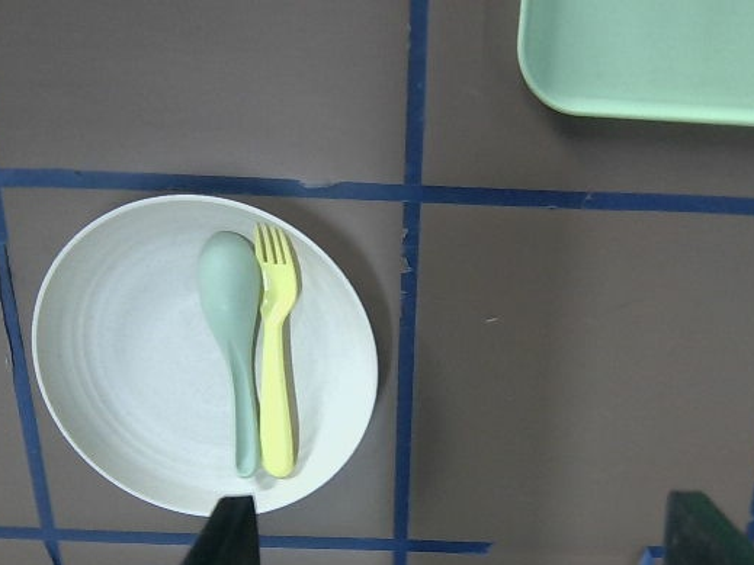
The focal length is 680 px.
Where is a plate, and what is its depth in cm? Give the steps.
Location: (130, 363)
Edge pixels: (34, 355), (375, 355)
Span in the image = 375 − 34 = 341 px
Physical span ≈ 20.0 cm
Depth = focal length × physical span / span in the image = 680 × 20.0 / 341 = 39.9 cm
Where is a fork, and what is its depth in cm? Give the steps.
Location: (275, 254)
Edge pixels: (276, 227), (280, 476)
Span in the image = √((280 − 276)² + (476 − 227)²) = 249 px
Physical span ≈ 15.5 cm
Depth = focal length × physical span / span in the image = 680 × 15.5 / 249 = 42.3 cm
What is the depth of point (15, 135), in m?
0.377
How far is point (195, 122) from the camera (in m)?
0.376
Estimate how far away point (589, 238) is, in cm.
39.7
